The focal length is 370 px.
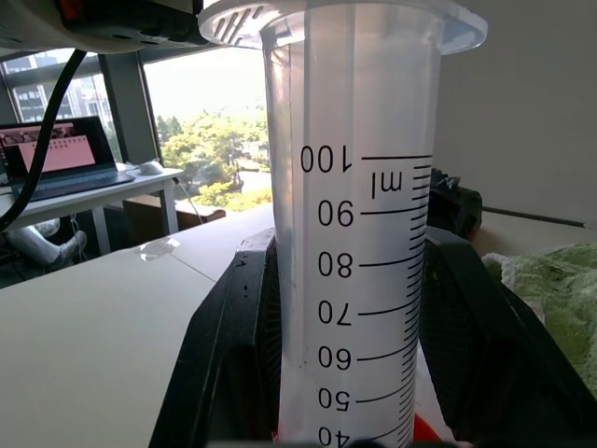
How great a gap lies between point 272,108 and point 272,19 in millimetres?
16

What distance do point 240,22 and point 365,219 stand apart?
45 millimetres

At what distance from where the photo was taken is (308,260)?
7.3cm

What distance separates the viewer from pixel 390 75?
64 mm

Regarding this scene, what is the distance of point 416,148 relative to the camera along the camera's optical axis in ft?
0.225

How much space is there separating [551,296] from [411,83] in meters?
0.296

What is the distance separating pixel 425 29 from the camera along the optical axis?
0.065 m

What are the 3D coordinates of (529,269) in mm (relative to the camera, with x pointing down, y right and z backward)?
(40, 207, -323)

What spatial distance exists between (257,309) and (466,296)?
0.036 m

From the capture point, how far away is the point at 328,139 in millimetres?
65

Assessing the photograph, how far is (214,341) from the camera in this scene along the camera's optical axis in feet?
0.199

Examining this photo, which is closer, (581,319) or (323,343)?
(323,343)

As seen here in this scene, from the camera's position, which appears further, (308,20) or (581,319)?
(581,319)

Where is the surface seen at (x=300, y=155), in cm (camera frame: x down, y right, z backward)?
(-1.2, 0.1, -6.7)

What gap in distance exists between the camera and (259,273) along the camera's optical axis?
0.073m

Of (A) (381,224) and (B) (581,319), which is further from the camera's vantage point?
(B) (581,319)

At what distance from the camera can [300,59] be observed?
2.57 inches
